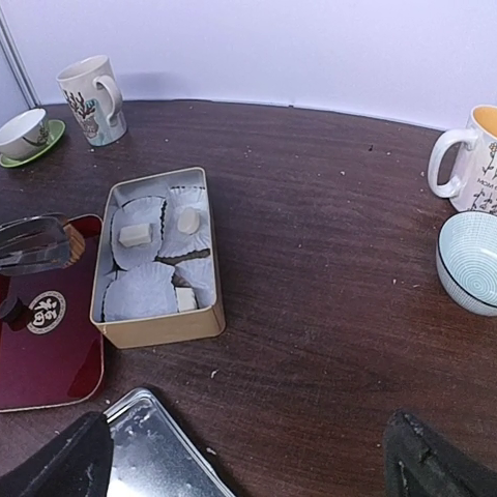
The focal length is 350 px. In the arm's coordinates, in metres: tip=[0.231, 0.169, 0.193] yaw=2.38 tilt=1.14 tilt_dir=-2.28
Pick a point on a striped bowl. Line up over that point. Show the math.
Striped bowl: pixel (489, 273)
Going straight down, the gripper lands at: (273, 475)
Gap right in the picture ≈ 0.235 m
Gap up in the picture ≈ 0.155 m
Picture right, in the arm's axes = (cos(yaw), sin(yaw)) = (cos(2.38), sin(2.38)) = (-0.724, 0.690)
Picture up, in the arm's axes = (-sin(yaw), cos(yaw)) = (-0.690, -0.724)
Move = gap right * picture right + gap up * picture up = 0.235 * (-0.724, 0.690) + 0.155 * (-0.690, -0.724) = (-0.277, 0.050) m
New position = tip + move = (0.231, 0.169) + (-0.277, 0.050) = (-0.046, 0.219) m
Distance to move = sqrt((-0.277)^2 + 0.050^2) = 0.281 m
Lined up to begin with (within 0.02 m)? 0.281 >= 0.02, so no
